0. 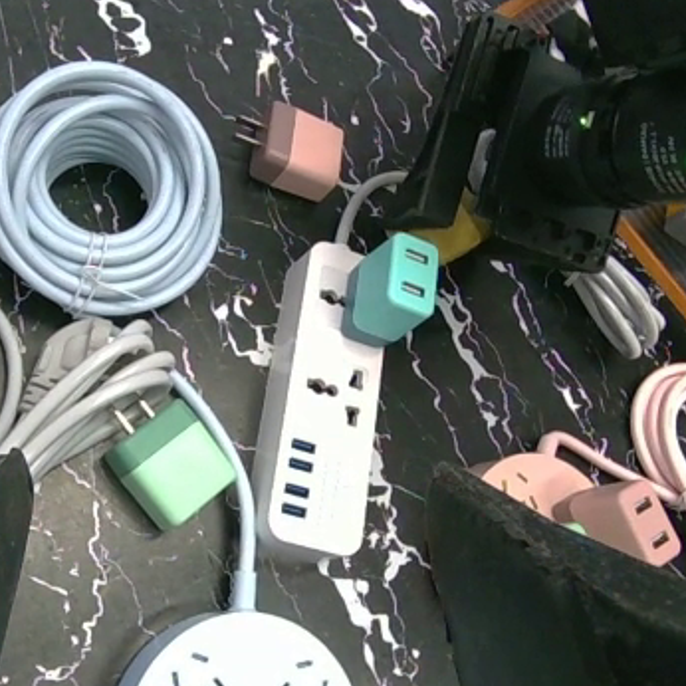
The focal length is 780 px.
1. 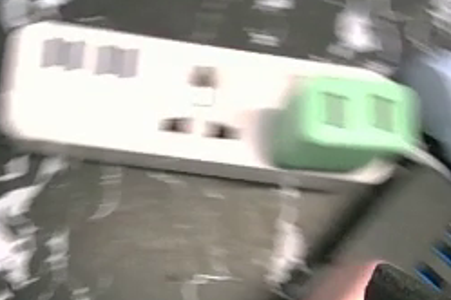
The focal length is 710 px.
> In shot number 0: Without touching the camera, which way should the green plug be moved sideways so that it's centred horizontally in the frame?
right
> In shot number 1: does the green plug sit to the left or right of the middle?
right
